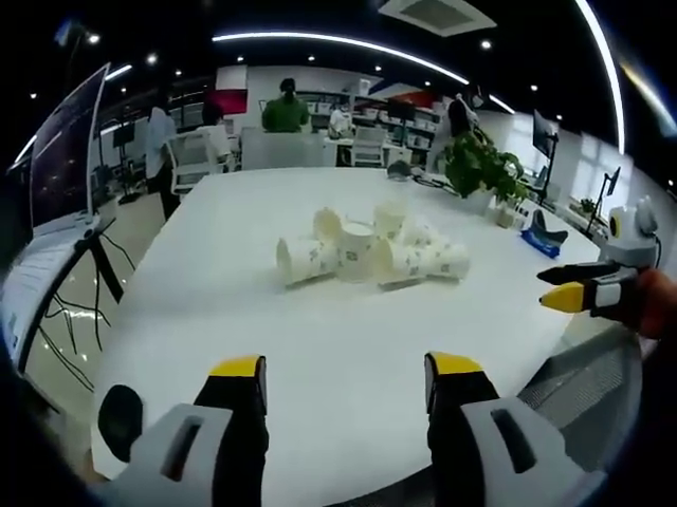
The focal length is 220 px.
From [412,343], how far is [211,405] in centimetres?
26.7

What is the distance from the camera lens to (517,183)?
0.61 m

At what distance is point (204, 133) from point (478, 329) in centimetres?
191.4

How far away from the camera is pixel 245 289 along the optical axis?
0.33m

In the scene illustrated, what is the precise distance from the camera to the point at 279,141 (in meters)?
1.00

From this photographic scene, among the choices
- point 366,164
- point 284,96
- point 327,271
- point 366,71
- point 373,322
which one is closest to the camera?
point 373,322

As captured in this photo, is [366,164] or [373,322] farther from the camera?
[366,164]

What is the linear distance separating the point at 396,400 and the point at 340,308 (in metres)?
0.15

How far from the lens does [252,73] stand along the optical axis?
10.518 feet

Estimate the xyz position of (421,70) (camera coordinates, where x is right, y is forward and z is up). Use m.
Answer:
(1.888, 3.837, 4.457)

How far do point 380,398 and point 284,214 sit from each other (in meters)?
0.49

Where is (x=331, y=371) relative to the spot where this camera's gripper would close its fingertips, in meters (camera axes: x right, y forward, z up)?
(-0.012, 0.110, -0.086)

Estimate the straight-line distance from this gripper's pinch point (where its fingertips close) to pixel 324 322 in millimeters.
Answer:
180

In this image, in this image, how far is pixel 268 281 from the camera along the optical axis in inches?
13.98

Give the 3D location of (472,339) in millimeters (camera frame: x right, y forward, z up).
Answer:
(192, 278, -129)

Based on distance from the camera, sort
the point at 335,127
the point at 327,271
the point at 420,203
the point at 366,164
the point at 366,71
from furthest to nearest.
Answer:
the point at 366,71 → the point at 335,127 → the point at 366,164 → the point at 420,203 → the point at 327,271

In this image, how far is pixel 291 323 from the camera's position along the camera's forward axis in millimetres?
288

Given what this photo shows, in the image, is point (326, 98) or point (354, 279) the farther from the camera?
point (326, 98)

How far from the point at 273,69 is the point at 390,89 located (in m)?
2.95

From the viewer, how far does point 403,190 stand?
0.89 metres

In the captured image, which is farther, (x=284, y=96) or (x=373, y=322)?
(x=284, y=96)

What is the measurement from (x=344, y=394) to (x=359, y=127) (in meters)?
3.12

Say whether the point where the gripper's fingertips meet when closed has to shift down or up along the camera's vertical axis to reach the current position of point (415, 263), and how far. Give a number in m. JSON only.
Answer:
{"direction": "up", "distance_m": 0.035}

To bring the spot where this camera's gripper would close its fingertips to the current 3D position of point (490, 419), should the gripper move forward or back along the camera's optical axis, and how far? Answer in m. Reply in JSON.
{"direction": "back", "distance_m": 0.082}

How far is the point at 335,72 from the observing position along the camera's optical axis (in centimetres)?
388.2

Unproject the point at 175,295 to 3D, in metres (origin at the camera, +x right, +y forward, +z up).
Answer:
(-0.284, 0.295, -0.070)

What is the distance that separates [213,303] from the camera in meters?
0.30
